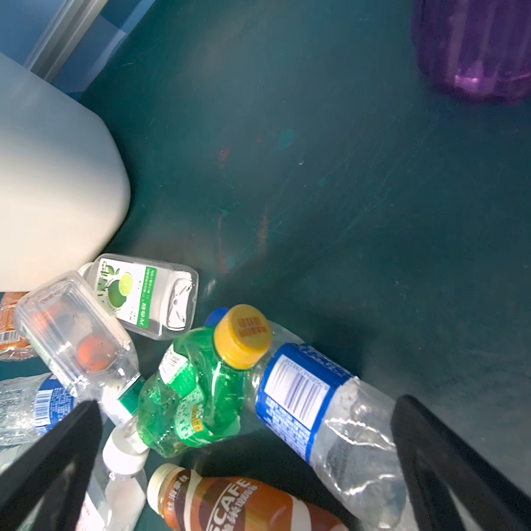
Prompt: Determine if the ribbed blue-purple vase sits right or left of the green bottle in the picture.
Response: Right.

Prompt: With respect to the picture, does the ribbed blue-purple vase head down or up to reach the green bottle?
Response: Down.

